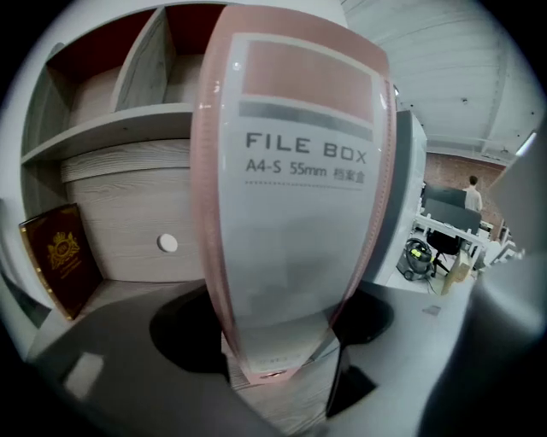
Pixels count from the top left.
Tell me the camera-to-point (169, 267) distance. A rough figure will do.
In camera coordinates, point (169, 267) has a depth of 25cm.

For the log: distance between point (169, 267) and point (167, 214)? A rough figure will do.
A straight line from point (169, 267) to point (167, 214) would be 14cm long.

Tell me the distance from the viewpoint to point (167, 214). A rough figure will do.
From the viewpoint of this photo, point (167, 214) is 22cm away.

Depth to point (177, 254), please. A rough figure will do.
The estimated depth of point (177, 254) from the camera is 25cm.

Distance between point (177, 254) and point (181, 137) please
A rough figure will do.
The estimated distance from point (181, 137) to point (177, 254) is 25cm.

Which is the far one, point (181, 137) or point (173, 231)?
Between point (173, 231) and point (181, 137), the one that lies farther from the camera is point (173, 231).

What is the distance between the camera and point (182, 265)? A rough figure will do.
The z-distance from the camera to point (182, 265) is 27cm.

